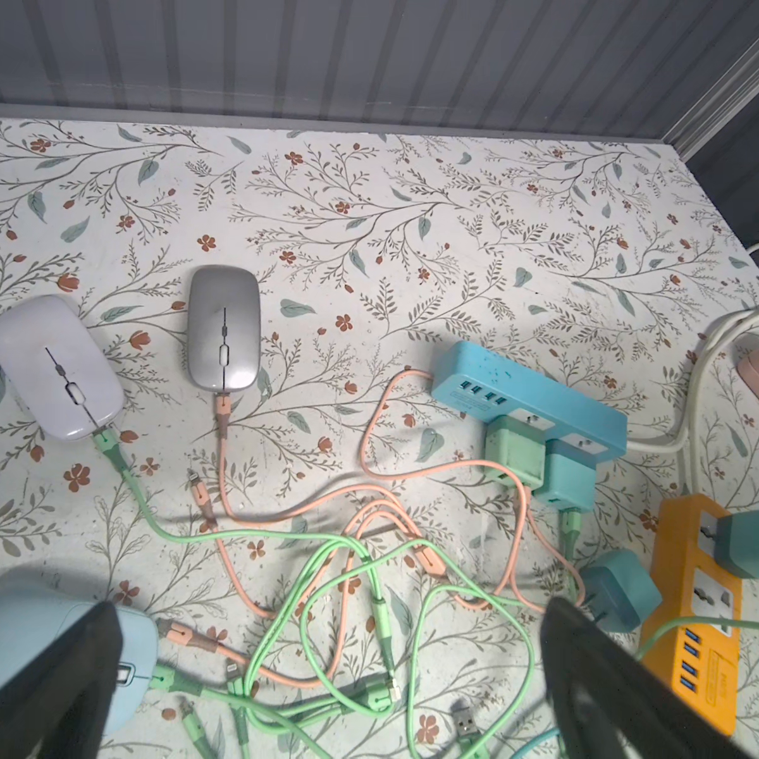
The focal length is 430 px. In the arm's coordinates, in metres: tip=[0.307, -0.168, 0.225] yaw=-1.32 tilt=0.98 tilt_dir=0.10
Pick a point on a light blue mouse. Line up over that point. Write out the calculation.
Light blue mouse: pixel (11, 630)
Going straight down, the gripper lands at: (256, 620)
Offset right in the image ≈ -0.128 m
Offset up in the image ≈ -0.005 m
Image right, in the arm's axes = (cos(yaw), sin(yaw)) = (cos(-1.32), sin(-1.32)) = (0.248, -0.969)
Image up, in the arm's axes = (-sin(yaw), cos(yaw)) = (0.969, 0.248)
Move = offset right × image right + offset up × image up = -0.128 × (0.248, -0.969) + (-0.005) × (0.969, 0.248) = (-0.037, 0.123) m
Target = tip + move = (0.307, -0.168) + (-0.037, 0.123) = (0.270, -0.045) m
Length of the move = √((-0.037)² + 0.123²) = 0.128 m
Lined up before moving (within 0.02 m)? 0.128 ≥ 0.02, so no
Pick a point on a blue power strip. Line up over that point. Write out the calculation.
Blue power strip: pixel (529, 401)
Going straight down, the gripper lands at: (256, 620)
Offset right in the image ≈ 0.195 m
Offset up in the image ≈ 0.141 m
Image right, in the arm's axes = (cos(yaw), sin(yaw)) = (cos(-1.32), sin(-1.32)) = (0.248, -0.969)
Image up, in the arm's axes = (-sin(yaw), cos(yaw)) = (0.969, 0.248)
Move = offset right × image right + offset up × image up = 0.195 × (0.248, -0.969) + 0.141 × (0.969, 0.248) = (0.185, -0.154) m
Target = tip + move = (0.307, -0.168) + (0.185, -0.154) = (0.492, -0.322) m
Length of the move = √(0.185² + (-0.154)²) = 0.241 m
Lined up before moving (within 0.02 m)? 0.241 ≥ 0.02, so no
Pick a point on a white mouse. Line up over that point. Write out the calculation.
White mouse: pixel (56, 378)
Going straight down, the gripper lands at: (256, 620)
Offset right in the image ≈ -0.146 m
Offset up in the image ≈ 0.134 m
Image right, in the arm's axes = (cos(yaw), sin(yaw)) = (cos(-1.32), sin(-1.32)) = (0.248, -0.969)
Image up, in the arm's axes = (-sin(yaw), cos(yaw)) = (0.969, 0.248)
Move = offset right × image right + offset up × image up = -0.146 × (0.248, -0.969) + 0.134 × (0.969, 0.248) = (0.094, 0.175) m
Target = tip + move = (0.307, -0.168) + (0.094, 0.175) = (0.401, 0.007) m
Length of the move = √(0.094² + 0.175²) = 0.199 m
Lined up before moving (within 0.02 m)? 0.199 ≥ 0.02, so no
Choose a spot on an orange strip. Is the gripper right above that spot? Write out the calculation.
Orange strip: pixel (693, 591)
Going straight down, the gripper lands at: (256, 620)
Offset right in the image ≈ 0.322 m
Offset up in the image ≈ 0.018 m
Image right, in the arm's axes = (cos(yaw), sin(yaw)) = (cos(-1.32), sin(-1.32)) = (0.248, -0.969)
Image up, in the arm's axes = (-sin(yaw), cos(yaw)) = (0.969, 0.248)
Move = offset right × image right + offset up × image up = 0.322 × (0.248, -0.969) + 0.018 × (0.969, 0.248) = (0.097, -0.308) m
Target = tip + move = (0.307, -0.168) + (0.097, -0.308) = (0.404, -0.476) m
Length of the move = √(0.097² + (-0.308)²) = 0.323 m
Lined up (within 0.02 m)? 0.323 ≥ 0.02, so no
